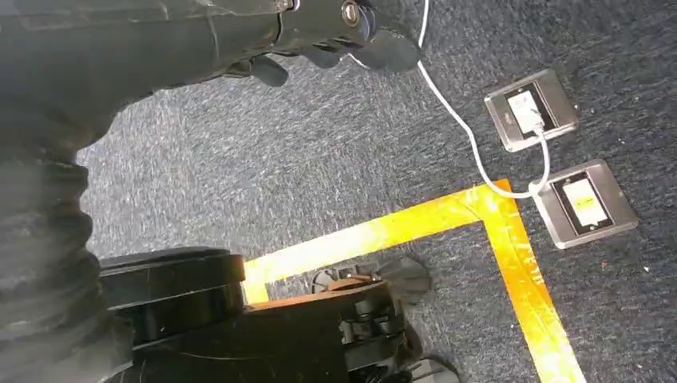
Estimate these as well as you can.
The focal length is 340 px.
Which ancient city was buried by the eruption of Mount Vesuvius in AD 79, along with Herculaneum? Pompeii
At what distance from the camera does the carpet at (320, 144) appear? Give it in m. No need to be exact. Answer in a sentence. It's 0.74 meters away.
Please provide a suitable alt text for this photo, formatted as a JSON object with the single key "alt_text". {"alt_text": "View from above of black robotic equipment over a dark carpet marked with yellow tape, with a white cable plugged into one of two metal-framed floor boxes."}
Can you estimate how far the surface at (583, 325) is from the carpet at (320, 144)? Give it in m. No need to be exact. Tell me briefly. Roughly 0.57 meters.
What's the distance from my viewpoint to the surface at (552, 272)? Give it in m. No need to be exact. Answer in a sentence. It's roughly 0.54 meters from the lens.
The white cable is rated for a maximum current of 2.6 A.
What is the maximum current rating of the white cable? 2.6 A
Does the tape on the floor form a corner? Yes, two strips of the tape meet to form a corner.
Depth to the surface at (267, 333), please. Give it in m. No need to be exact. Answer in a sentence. That's 0.19 meters.
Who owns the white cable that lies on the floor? The photo does not indicate who owns the white cable.
